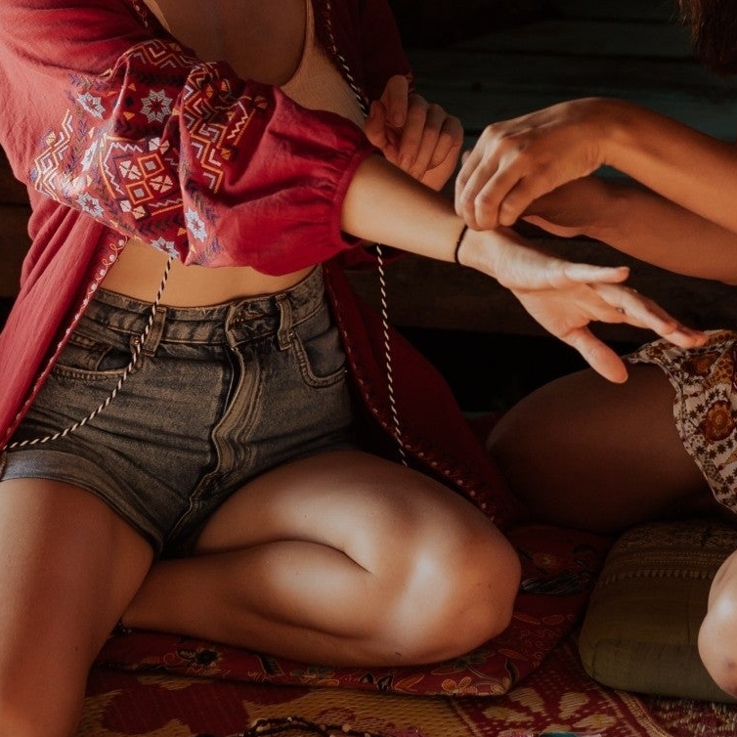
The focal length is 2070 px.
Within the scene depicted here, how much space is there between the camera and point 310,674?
2695 millimetres

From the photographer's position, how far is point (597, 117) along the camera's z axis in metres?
2.33

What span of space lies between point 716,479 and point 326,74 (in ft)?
2.56

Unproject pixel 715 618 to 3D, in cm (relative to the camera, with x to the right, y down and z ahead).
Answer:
(41, 30, 246)

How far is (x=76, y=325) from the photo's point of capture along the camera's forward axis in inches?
104

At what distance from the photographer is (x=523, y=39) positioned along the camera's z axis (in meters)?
4.76

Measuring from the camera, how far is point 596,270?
222cm

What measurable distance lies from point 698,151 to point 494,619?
2.16 feet

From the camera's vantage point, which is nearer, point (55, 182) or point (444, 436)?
point (55, 182)

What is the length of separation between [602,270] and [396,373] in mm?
769

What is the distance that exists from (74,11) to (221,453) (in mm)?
615

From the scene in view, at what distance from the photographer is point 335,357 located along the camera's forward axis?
2.80 m

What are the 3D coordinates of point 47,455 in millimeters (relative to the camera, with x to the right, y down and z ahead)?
(-400, 108, 2622)

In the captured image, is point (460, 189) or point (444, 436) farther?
point (444, 436)

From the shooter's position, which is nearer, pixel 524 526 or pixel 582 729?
pixel 582 729

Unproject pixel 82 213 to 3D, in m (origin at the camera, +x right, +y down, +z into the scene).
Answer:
(-0.36, -0.19, 2.60)

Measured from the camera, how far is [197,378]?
2669 mm

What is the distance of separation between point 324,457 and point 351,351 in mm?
166

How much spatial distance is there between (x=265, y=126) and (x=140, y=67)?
166 millimetres

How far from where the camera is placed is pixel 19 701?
243 centimetres

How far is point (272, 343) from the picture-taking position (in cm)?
271
